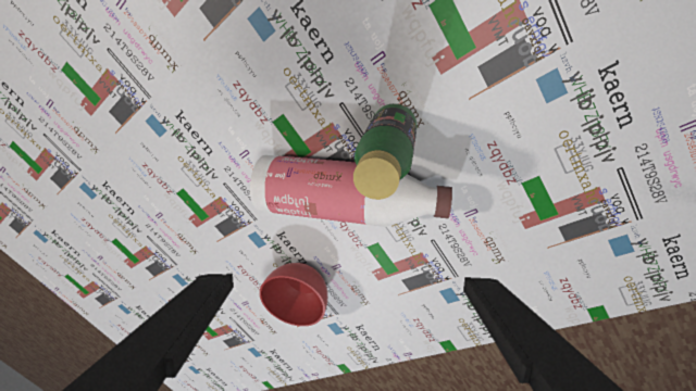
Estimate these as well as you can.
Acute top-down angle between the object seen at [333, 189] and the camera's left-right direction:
0 degrees
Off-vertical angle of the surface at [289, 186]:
61 degrees
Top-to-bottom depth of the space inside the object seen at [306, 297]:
4.0 cm
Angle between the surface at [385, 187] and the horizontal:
0 degrees
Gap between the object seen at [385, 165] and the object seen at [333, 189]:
0.9 cm
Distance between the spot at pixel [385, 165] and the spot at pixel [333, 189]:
9.6 cm
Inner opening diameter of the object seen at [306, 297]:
8.1 cm
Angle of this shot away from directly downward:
32 degrees
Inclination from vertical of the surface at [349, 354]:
90 degrees
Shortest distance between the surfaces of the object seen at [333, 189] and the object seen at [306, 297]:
8.3 cm
